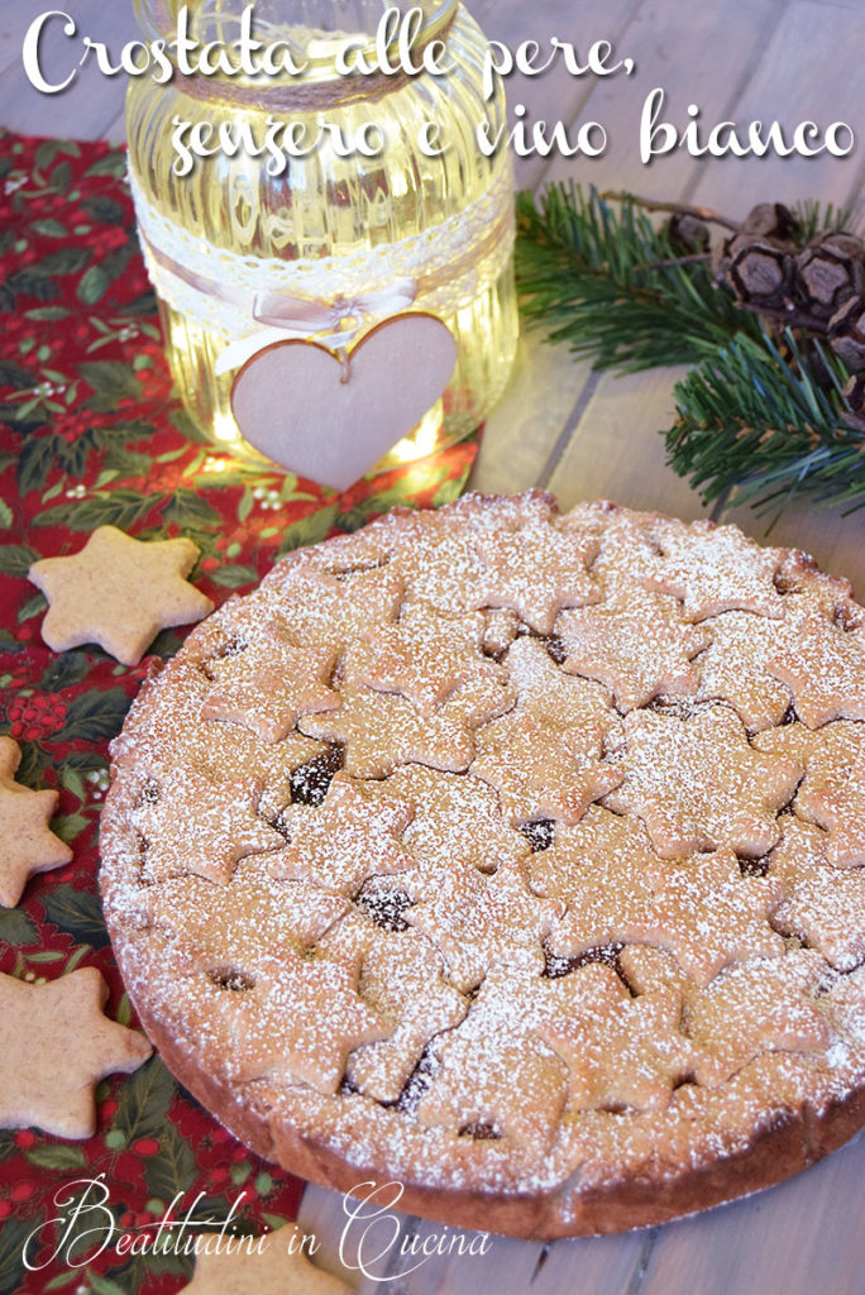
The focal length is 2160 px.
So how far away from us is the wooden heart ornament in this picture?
around 666 mm

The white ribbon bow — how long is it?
around 62 mm

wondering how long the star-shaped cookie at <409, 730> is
around 58 mm

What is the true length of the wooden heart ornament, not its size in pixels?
around 70 mm

